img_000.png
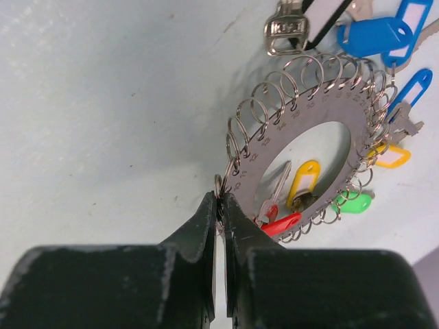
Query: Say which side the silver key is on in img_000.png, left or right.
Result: right
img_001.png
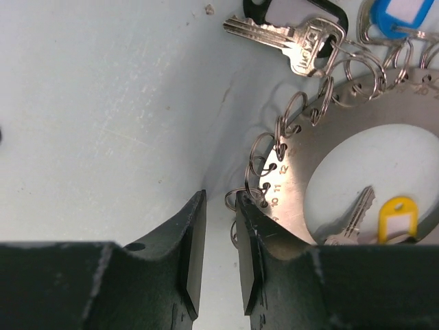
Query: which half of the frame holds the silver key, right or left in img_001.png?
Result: right
